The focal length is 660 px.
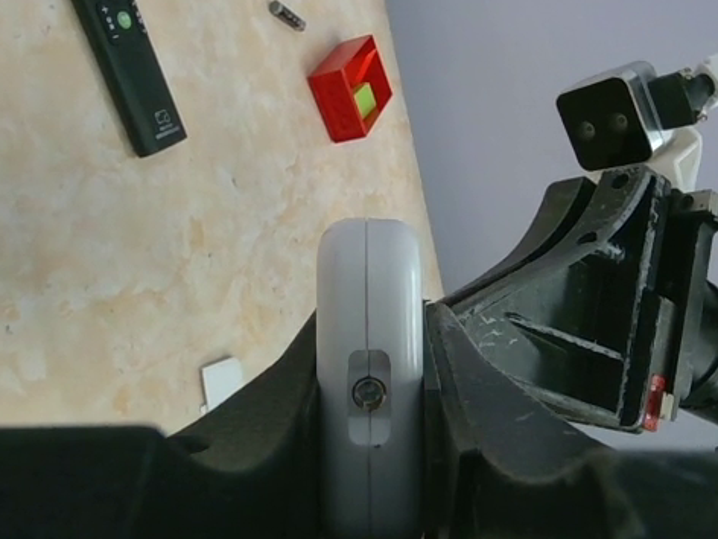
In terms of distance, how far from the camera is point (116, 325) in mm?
346

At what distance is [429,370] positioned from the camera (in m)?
0.115

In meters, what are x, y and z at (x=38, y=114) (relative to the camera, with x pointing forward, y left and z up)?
(0.314, 0.152, 0.074)

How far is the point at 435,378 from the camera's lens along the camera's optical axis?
0.114 meters

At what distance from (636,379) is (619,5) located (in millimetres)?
604

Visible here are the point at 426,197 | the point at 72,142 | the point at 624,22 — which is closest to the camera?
the point at 72,142

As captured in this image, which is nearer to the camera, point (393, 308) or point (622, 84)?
point (393, 308)

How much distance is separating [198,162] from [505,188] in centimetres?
48.2

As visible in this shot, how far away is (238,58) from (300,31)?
11.2cm

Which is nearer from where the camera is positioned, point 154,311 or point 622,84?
point 622,84

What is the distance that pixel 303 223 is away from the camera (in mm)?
528

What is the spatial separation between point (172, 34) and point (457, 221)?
19.96 inches

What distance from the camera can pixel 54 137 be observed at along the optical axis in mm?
322

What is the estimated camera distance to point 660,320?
0.236 m

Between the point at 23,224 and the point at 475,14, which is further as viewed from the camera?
the point at 475,14

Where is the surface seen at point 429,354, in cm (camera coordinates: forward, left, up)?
(11.4, -1.2, -1.4)

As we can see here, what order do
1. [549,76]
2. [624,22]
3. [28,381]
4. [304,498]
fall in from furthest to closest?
[549,76]
[624,22]
[28,381]
[304,498]

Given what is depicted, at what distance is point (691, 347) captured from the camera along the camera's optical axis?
24.3cm

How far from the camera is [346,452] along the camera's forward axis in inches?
3.89

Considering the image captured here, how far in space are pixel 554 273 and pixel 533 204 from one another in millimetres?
590

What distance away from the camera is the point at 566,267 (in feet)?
0.766

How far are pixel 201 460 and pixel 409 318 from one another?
4.1 centimetres

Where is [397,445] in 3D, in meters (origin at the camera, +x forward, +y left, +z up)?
(0.098, -0.006, -0.026)
